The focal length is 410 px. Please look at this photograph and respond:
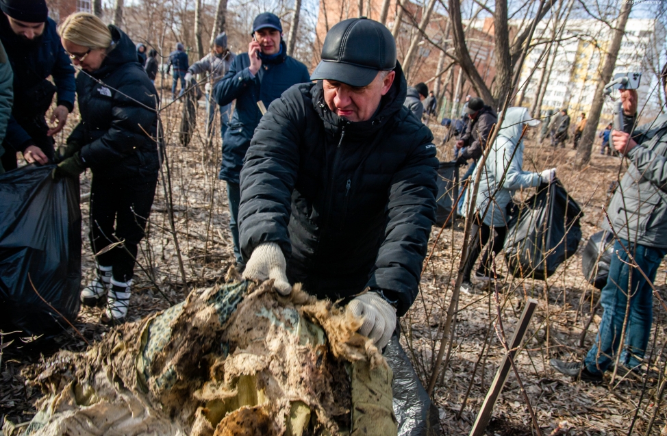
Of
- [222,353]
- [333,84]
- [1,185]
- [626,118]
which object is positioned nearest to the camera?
[222,353]

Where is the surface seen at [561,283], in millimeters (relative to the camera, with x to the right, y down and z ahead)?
(2654, 756, 4715)

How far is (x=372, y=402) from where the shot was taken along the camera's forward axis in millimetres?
1064

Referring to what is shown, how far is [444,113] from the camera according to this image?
1155 inches

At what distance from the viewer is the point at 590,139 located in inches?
472

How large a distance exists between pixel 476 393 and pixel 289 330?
2.01m

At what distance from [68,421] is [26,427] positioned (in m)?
0.22

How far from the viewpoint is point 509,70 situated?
510 centimetres

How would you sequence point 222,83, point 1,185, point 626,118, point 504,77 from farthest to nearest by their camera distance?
point 504,77
point 222,83
point 626,118
point 1,185

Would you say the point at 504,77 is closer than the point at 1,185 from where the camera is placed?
No

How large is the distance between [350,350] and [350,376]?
0.25ft

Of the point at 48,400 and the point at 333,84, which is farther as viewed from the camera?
the point at 333,84

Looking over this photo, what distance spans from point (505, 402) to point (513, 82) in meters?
2.00

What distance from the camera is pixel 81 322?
275cm

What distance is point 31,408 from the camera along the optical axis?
2041 millimetres

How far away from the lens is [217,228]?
179 inches

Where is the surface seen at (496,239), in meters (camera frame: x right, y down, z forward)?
(1.65, 0.22, 4.11)

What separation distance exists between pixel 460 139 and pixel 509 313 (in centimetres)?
279

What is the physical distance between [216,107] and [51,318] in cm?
221

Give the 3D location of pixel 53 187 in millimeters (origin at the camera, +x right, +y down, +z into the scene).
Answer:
(-1710, -184, 2480)

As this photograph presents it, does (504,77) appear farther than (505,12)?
Yes

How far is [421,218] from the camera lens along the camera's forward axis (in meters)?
1.50

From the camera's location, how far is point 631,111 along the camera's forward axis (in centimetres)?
285
